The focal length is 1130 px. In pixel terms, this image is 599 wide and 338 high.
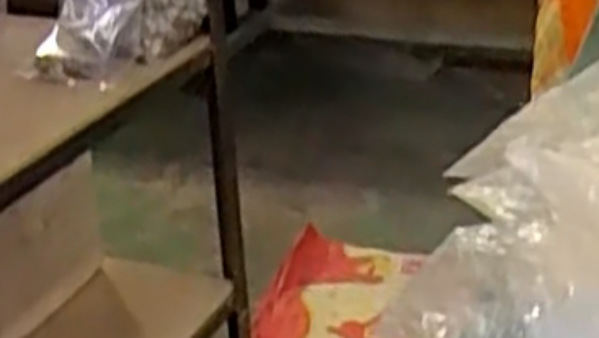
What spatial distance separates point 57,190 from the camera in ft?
5.104

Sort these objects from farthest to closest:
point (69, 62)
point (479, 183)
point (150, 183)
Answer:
1. point (150, 183)
2. point (69, 62)
3. point (479, 183)

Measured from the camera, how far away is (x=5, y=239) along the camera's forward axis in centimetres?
150.0

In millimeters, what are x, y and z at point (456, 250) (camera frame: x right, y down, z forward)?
(75, 39, 540)

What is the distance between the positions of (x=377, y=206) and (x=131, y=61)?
3.329 feet

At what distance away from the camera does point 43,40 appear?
149.8 centimetres

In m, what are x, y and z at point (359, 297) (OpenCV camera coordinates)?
(0.100, 0.214, 1.878)

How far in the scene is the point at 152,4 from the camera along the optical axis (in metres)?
1.412

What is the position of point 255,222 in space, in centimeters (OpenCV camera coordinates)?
(-9.0, 11.1, 233.2)

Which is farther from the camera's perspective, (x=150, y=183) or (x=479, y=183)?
(x=150, y=183)

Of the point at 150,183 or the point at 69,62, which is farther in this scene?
the point at 150,183

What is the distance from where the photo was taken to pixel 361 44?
2.681 meters

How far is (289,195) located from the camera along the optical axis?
237.5cm

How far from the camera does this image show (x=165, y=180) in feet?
7.813

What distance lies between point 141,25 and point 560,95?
2.344ft

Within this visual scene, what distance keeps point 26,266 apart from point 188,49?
38.8cm

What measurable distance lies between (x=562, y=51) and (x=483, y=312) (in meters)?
0.929

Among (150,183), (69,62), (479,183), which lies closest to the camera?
(479,183)

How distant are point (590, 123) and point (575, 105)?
42mm

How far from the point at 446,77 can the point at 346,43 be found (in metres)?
0.263

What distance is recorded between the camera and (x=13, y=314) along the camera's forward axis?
149.2 centimetres

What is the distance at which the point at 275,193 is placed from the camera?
2.382 meters
